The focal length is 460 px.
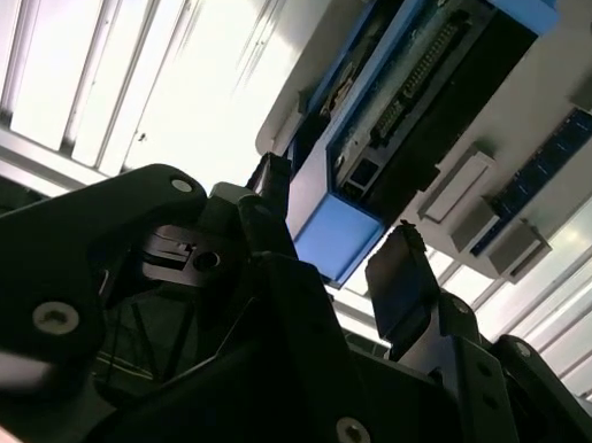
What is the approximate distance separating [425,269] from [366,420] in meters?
0.07

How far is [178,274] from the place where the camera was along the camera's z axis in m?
0.10

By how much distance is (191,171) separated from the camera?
310 millimetres

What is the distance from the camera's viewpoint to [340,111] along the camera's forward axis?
17.2 cm

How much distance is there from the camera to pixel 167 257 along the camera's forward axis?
3.98 inches

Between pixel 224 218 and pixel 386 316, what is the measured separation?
0.184ft

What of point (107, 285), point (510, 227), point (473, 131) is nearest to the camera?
point (107, 285)

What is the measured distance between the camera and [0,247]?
0.224ft

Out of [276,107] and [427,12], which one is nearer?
[427,12]

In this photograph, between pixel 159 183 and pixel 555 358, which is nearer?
pixel 159 183

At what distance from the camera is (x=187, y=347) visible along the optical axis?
4.427 ft

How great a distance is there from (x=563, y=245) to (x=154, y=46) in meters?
0.31

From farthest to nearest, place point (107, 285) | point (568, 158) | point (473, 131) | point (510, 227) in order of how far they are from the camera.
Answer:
1. point (510, 227)
2. point (473, 131)
3. point (568, 158)
4. point (107, 285)

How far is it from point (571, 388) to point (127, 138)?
42.9cm

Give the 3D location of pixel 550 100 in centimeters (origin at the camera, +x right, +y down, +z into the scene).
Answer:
(15.2, -7.2, 27.0)

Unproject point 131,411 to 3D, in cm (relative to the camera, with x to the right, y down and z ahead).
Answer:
(-2.2, 2.6, 6.1)

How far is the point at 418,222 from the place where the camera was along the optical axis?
311 mm

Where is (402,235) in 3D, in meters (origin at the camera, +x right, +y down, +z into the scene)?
(0.035, 0.005, 0.147)

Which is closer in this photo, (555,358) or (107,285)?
(107,285)

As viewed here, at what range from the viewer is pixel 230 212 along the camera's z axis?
114 millimetres

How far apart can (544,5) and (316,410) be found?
0.10 m

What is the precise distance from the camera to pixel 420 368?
0.341ft

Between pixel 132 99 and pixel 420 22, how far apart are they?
0.20 metres
